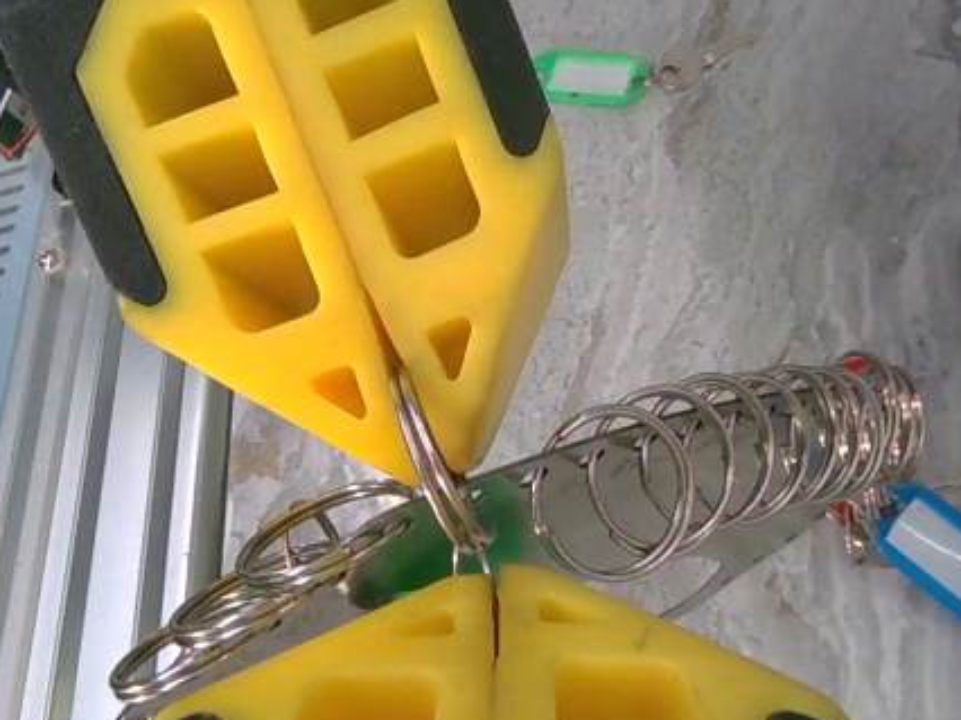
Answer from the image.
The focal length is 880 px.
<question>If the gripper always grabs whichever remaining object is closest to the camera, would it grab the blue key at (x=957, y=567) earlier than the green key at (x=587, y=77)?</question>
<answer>yes</answer>
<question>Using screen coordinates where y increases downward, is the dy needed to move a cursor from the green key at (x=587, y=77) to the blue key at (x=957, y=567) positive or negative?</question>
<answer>positive</answer>
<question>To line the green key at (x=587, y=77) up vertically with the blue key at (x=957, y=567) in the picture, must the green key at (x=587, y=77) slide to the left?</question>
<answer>no</answer>
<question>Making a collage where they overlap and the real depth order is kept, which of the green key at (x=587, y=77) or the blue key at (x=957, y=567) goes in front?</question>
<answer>the blue key</answer>
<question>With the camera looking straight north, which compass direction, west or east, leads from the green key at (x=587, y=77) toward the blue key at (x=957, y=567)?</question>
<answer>east</answer>
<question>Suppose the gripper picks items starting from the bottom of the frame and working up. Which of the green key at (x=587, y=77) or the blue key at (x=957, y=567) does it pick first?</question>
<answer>the blue key</answer>
